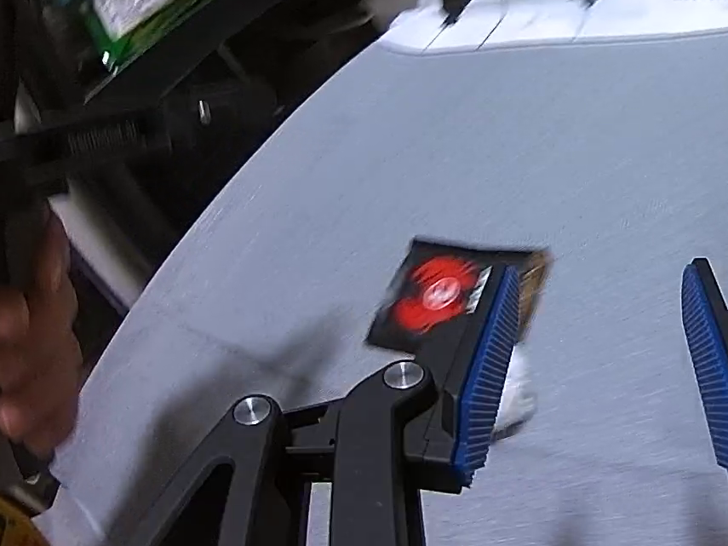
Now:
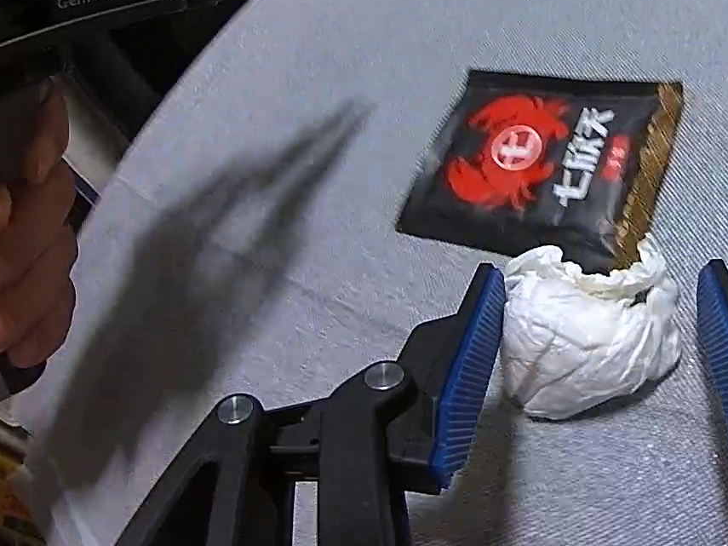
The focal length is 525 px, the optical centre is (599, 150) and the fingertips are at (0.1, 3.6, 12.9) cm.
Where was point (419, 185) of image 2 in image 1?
[380, 314]
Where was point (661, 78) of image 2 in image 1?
[536, 247]
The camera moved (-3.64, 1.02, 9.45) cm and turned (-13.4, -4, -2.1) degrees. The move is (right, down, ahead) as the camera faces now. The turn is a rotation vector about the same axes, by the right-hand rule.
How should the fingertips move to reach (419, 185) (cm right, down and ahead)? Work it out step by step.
Same point in image 1: (380, 314)
Lens distortion: too large to triangulate
Depth by eye ≈ 17.7 cm
Right of the camera ≈ -6.3 cm
Down from the camera ≈ 1.2 cm
From the fingertips = (right, down, depth) - fingertips = (-6.3, 1.2, 17.7) - (0.1, 3.6, 12.9) = (-6.4, -2.4, 4.8) cm
Would the fingertips close on that exact spot? no
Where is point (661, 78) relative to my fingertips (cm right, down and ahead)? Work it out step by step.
Same point in image 1: (536, 247)
Lens distortion: small
Corrected for the turn = (536, 247) rotated by (13.4, 4, 2.1) degrees = (573, 121)
Shift in x = 573 - 661 = -88 px
Pixels from centre = 573 - 599 = -26 px
Depth = (focal length * move right - pixels from centre * move ahead) / shift = (525 * (-3.64) - (-26) * 9.45) / (-88) = (-1911 - (-245.7)) / (-88) = -1665.3 / (-88) = 18.9 cm
Right of the camera = (x - centre x) * depth / focal length = (661 - 599) * 18.9 / 525 = 2.2 cm
Down from the camera = (y - centre y) * depth / focal length = (78 - 150) * 18.9 / 525 = -2.6 cm
From the fingertips = (right, down, depth) - fingertips = (2.2, -2.6, 18.9) - (0.1, 3.6, 12.9) = (2.1, -6.2, 6.0) cm
Would the fingertips close on that exact spot? no
